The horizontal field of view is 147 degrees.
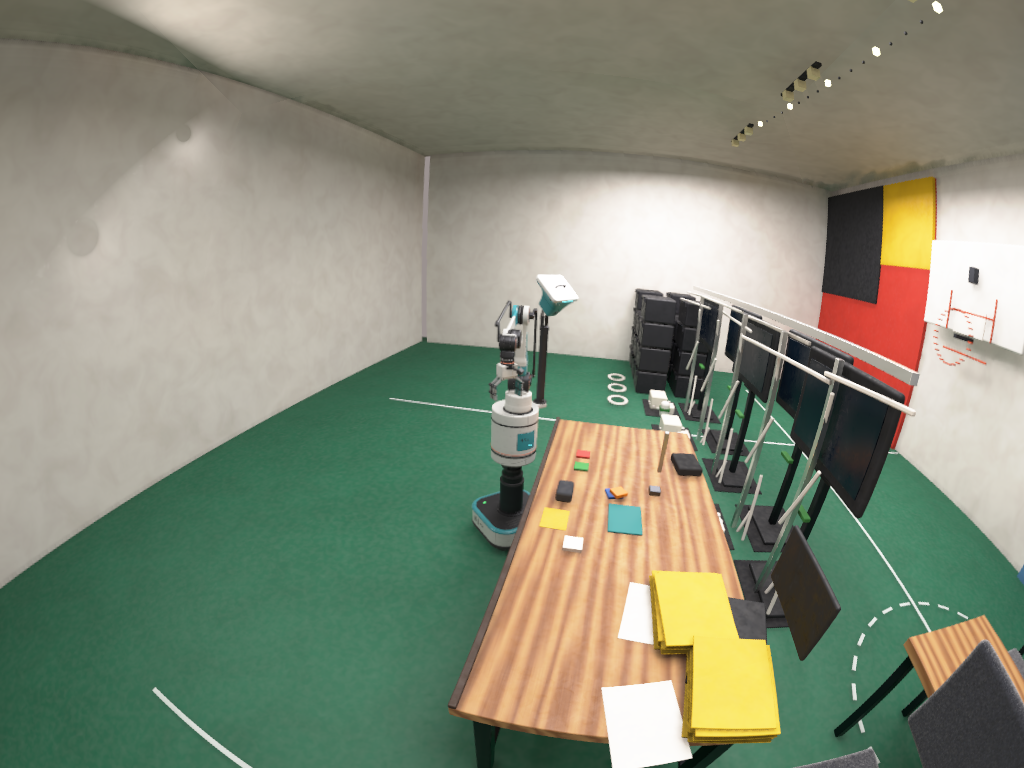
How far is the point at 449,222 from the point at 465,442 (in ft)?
17.21

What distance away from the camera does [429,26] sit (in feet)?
7.94

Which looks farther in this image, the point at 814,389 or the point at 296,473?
the point at 296,473

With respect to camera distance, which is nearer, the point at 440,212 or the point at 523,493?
the point at 523,493

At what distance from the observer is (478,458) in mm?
3769

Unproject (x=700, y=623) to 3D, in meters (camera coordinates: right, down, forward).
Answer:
(0.613, 0.779, 1.041)

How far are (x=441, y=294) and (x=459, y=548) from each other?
249.99 inches

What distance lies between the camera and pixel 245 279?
3.67 metres

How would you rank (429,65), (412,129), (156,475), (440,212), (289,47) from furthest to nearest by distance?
(440,212) → (412,129) → (429,65) → (156,475) → (289,47)

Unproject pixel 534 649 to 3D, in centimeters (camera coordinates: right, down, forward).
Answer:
(7.0, 82.7, 105.7)

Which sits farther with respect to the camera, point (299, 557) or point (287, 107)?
point (287, 107)

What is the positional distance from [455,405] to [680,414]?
2.96 metres

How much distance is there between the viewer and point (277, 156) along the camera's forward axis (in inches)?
144.47

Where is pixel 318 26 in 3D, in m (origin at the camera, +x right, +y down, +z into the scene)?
(-1.631, -3.013, 2.126)

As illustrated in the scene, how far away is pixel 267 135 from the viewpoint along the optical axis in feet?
11.18

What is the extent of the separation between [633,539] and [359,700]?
1503 mm

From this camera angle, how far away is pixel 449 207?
7454mm

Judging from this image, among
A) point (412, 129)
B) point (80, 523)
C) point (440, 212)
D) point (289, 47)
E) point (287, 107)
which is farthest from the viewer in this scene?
point (440, 212)

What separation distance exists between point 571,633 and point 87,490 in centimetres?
385.1

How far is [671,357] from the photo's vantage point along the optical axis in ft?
20.16

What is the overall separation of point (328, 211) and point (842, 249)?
28.312ft

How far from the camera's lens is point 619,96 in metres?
3.84

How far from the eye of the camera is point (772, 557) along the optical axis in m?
1.92
